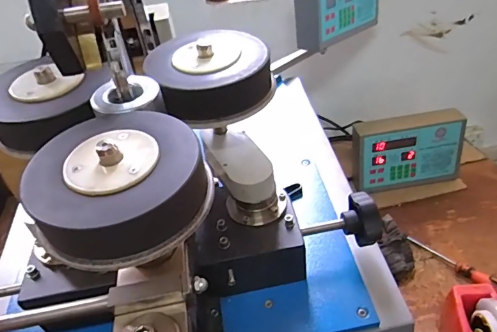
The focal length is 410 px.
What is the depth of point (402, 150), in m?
0.86
